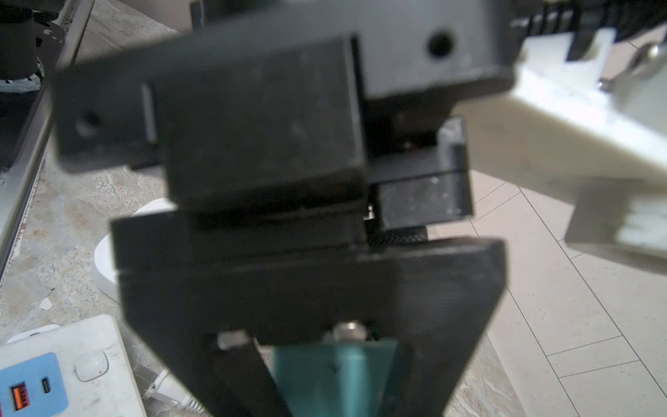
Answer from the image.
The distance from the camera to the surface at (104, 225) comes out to 0.250 m.
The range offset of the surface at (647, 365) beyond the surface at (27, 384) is 0.270 m.
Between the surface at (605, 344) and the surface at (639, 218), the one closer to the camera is the surface at (639, 218).
